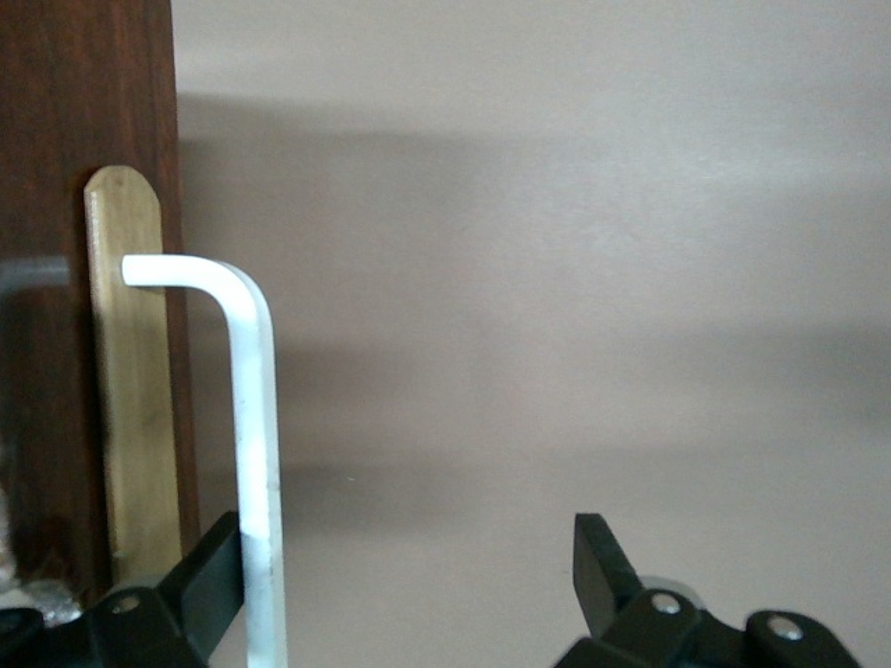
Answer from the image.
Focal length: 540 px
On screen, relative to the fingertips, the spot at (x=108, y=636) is lower.
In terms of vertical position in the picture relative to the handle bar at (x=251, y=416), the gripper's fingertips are further down.
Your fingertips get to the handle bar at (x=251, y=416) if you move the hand 3.8cm left, 4.6cm up and 3.0cm back.
